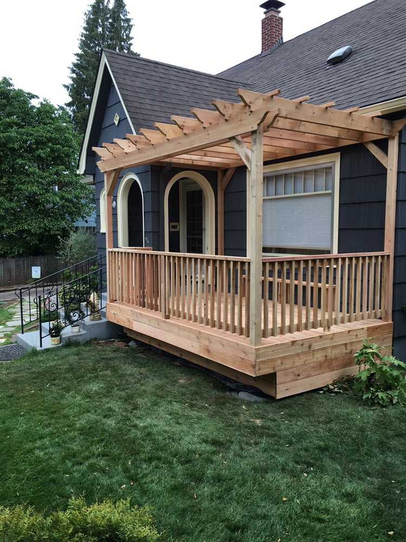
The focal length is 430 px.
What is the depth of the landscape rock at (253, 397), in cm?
484.4
